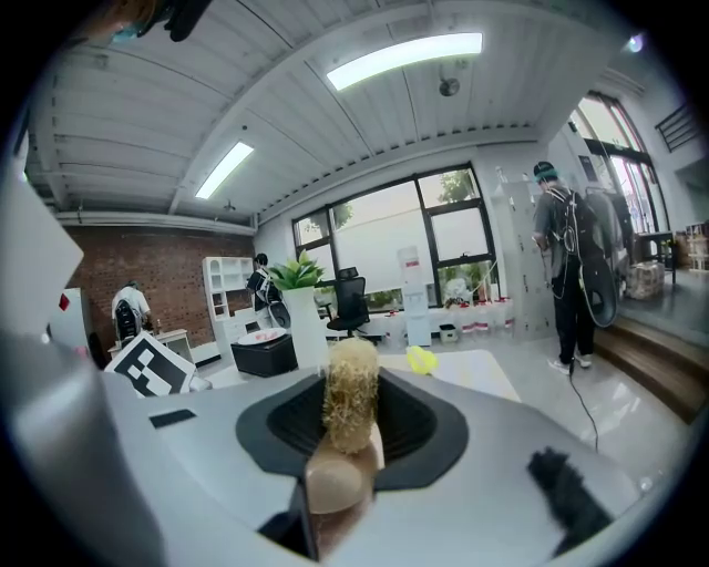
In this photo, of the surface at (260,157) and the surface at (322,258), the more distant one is the surface at (322,258).
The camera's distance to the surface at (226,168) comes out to 1.37m.
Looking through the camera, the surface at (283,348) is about 0.43m away.
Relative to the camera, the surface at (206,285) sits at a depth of 2.43m.
